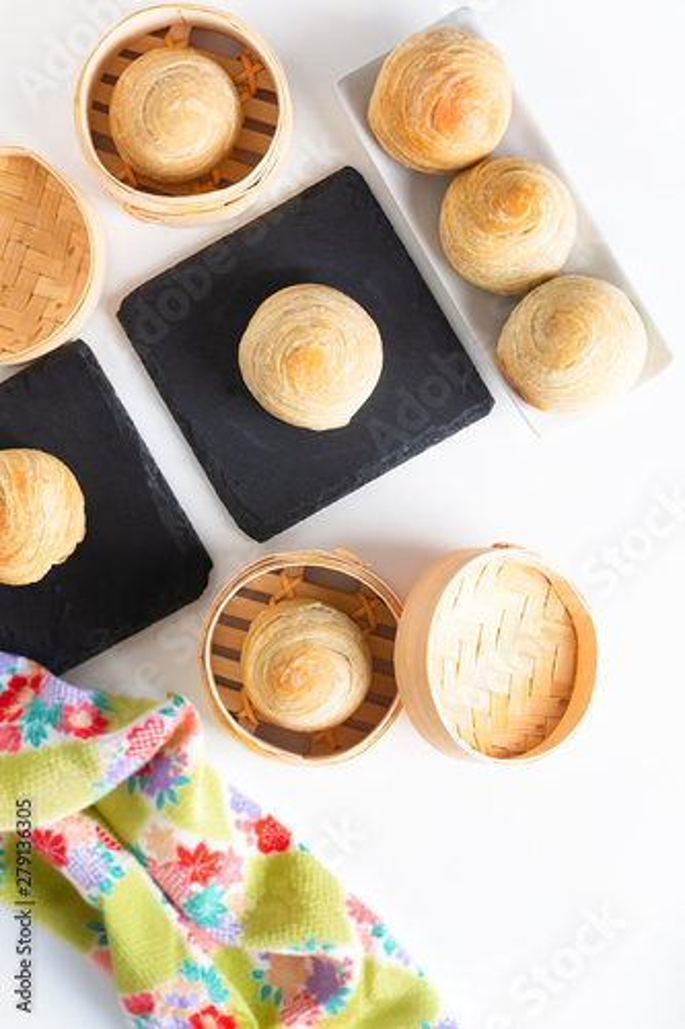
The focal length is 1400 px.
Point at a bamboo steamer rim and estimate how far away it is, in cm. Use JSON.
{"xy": [241, 583], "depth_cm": 69.4}
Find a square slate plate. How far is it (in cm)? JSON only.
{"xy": [217, 326], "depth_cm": 71.7}
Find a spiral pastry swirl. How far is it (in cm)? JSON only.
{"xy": [441, 99], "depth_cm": 64.4}
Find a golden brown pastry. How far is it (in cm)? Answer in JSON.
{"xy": [572, 344], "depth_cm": 64.7}
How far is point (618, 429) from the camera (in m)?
0.72
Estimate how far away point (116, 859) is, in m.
0.71
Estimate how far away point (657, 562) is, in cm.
73.1
